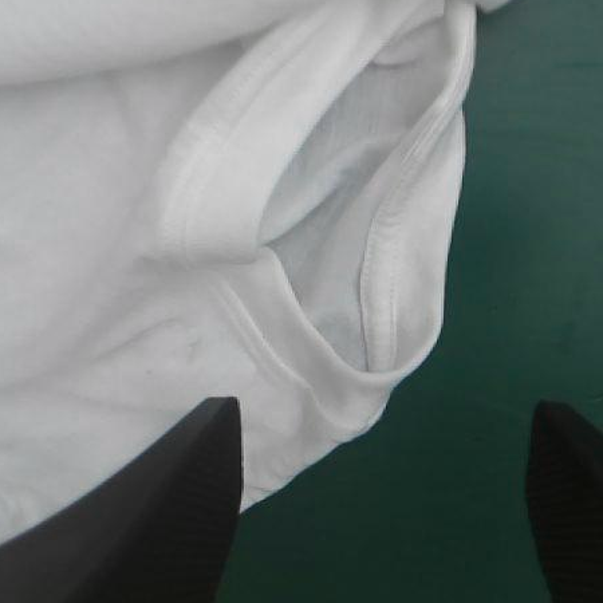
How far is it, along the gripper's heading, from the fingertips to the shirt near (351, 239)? approximately 9 cm
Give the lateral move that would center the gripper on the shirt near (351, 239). 1 cm left
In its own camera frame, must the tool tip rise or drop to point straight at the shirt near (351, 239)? up
